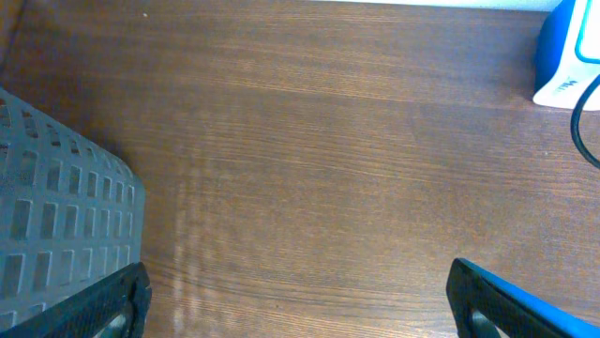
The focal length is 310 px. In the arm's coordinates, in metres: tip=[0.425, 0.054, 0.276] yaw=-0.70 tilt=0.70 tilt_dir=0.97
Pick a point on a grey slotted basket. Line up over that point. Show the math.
Grey slotted basket: pixel (71, 191)
Spot straight below the gripper: (319, 253)
Offset right in the image ≈ -0.209 m
Offset up in the image ≈ 0.053 m
Image right, in the arm's axes = (cos(yaw), sin(yaw)) = (cos(-0.70), sin(-0.70)) = (0.765, -0.644)
Image up, in the arm's axes = (-sin(yaw), cos(yaw)) = (0.644, 0.765)
Move = offset right × image right + offset up × image up = -0.209 × (0.765, -0.644) + 0.053 × (0.644, 0.765) = (-0.126, 0.175) m
Goal = tip + move = (0.425, 0.054) + (-0.126, 0.175) = (0.299, 0.229) m
Length of the move = √((-0.126)² + 0.175²) = 0.216 m
Lined up before the move (within 0.02 m)? 0.216 ≥ 0.02, so no
